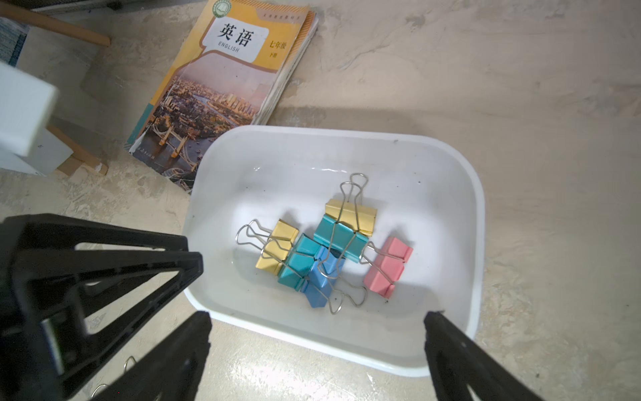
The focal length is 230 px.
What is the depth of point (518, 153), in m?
0.222
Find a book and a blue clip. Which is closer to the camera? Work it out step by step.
Book: at (221, 88), depth ≈ 30.2 cm
Blue clip: at (348, 238), depth ≈ 22.6 cm
Comparison: 22.6 < 30.2
Closer: blue clip
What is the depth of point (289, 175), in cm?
26.9
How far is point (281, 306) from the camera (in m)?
0.245
